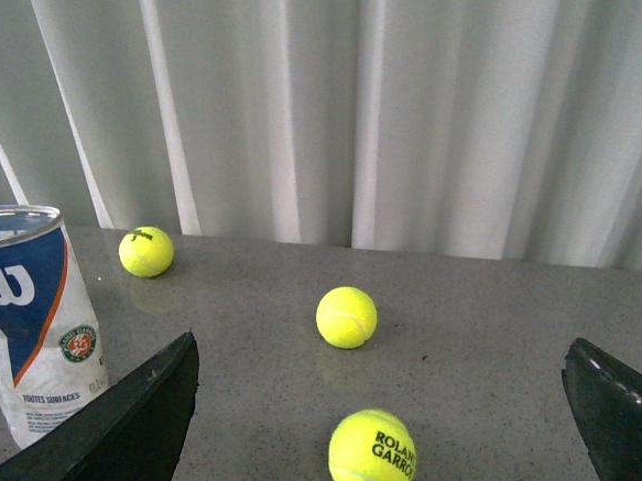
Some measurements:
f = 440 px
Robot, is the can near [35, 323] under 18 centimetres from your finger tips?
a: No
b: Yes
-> a
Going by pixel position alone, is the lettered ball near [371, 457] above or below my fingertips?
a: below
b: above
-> a
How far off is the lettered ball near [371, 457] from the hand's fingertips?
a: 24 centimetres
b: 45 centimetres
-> a
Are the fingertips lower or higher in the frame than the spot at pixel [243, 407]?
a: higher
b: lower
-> a
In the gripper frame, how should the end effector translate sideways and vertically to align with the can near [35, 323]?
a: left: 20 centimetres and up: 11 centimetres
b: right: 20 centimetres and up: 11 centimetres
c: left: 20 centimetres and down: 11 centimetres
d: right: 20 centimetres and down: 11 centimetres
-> c
